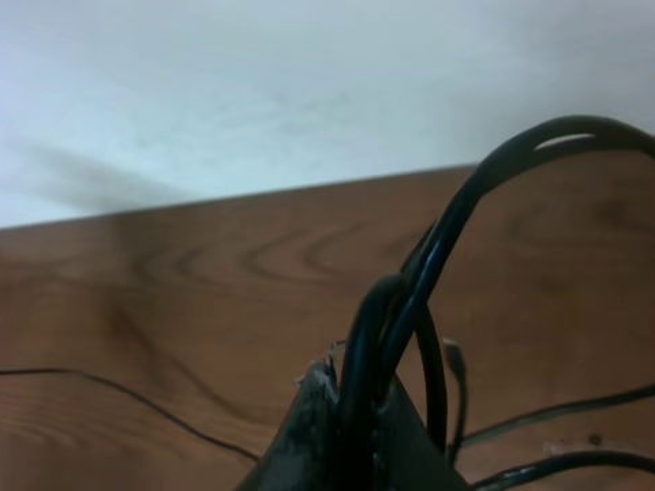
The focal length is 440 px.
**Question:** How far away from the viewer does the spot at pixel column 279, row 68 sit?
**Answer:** 16.7 in, roughly.

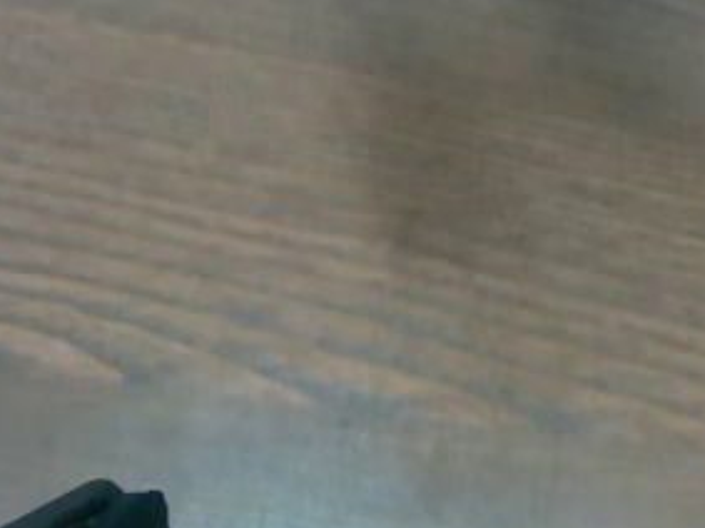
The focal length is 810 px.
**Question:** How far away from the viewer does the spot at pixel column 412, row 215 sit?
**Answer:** 13.4 in, roughly.

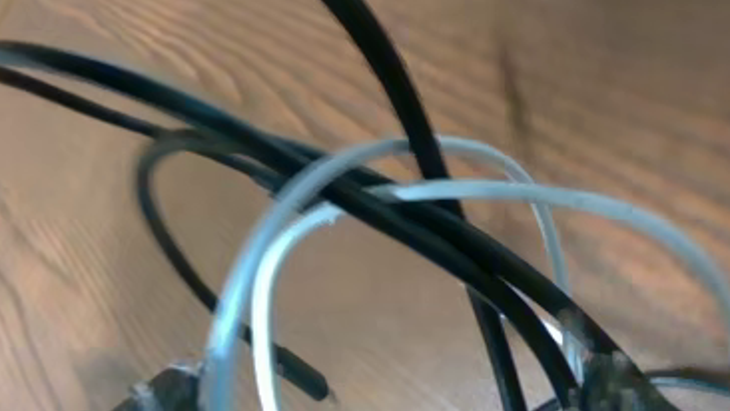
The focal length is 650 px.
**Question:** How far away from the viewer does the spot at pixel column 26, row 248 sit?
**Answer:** 22.3 in, roughly.

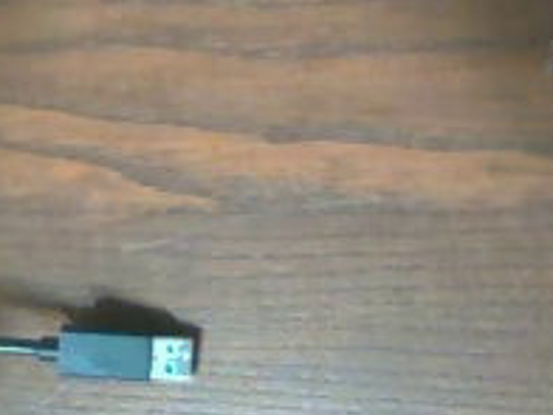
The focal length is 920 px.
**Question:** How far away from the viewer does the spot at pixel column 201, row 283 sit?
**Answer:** 11.0 in, roughly.

